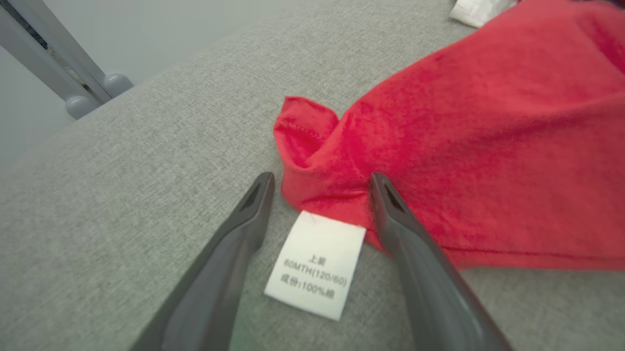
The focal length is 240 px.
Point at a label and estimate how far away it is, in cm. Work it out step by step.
Pixel: (314, 265)
Endpoints: (300, 309), (329, 218)
Apparent span = √((329 - 300)² + (309 - 218)²) = 96 px
Real span ≈ 3.3 cm
Distance = focal length · real span / apparent span = 240 · 3.3 / 96 = 8.2 cm
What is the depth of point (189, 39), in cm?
45.5
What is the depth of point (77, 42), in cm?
34.5
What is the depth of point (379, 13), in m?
0.20
